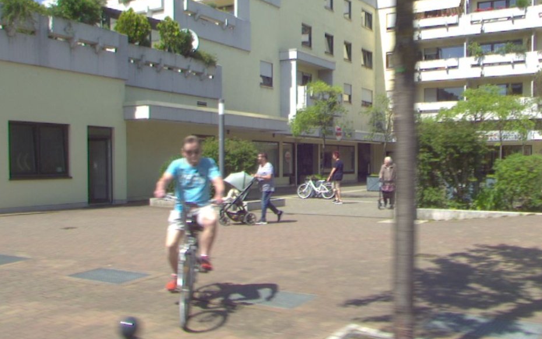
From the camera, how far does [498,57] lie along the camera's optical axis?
35.1m

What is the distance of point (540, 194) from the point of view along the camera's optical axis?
39.8ft

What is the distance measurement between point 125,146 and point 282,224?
8.61m

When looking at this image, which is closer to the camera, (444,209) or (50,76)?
(444,209)

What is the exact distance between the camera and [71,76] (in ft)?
57.6

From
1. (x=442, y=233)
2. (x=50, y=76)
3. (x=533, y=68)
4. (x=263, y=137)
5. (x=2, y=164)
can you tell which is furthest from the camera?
(x=533, y=68)

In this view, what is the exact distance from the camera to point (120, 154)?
19104 millimetres

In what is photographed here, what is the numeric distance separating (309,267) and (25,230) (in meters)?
6.93

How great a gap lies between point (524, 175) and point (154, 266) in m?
8.42

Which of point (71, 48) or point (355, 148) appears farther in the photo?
point (355, 148)

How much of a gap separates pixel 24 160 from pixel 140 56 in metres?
5.97

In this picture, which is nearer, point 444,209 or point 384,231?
point 384,231

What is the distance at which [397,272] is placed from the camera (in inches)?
278

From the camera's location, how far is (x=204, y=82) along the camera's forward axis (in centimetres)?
2376

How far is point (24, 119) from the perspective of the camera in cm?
1633

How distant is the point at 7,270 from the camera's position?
796 cm

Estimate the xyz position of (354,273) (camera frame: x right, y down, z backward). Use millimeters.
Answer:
(1060, 1252, -7109)

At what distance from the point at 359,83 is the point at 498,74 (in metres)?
9.22

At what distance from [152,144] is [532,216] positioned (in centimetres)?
1396

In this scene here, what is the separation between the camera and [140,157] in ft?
69.0

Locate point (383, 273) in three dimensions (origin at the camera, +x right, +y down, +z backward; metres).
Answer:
(1.40, 1.25, -7.02)

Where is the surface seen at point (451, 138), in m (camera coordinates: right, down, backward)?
(4.22, -0.69, -13.05)

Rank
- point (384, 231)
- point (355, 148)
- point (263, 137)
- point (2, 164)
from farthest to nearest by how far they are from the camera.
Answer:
point (355, 148) → point (263, 137) → point (2, 164) → point (384, 231)
